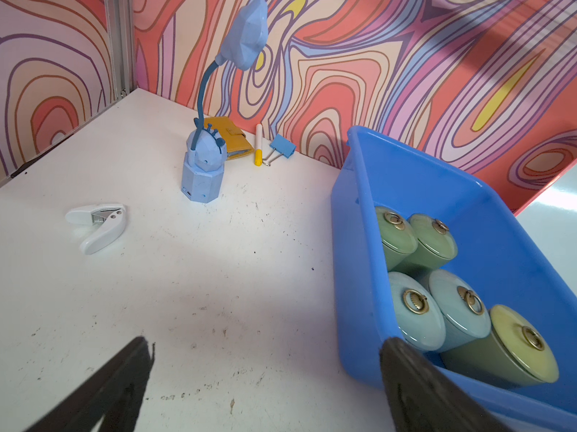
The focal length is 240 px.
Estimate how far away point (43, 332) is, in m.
0.223
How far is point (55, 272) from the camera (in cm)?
25.6
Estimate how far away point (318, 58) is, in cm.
48.2
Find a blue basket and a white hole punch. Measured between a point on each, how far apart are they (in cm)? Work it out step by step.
Blue basket: pixel (390, 175), depth: about 48.4 cm
White hole punch: pixel (107, 214), depth: about 29.6 cm
Difference across the image: about 44.7 cm
Depth difference = 48.4 - 29.6 = 18.8 cm
Straight-line distance = sqrt(difference across the image^2 + depth difference^2) = sqrt(44.7^2 + 18.8^2) = 48.5 cm
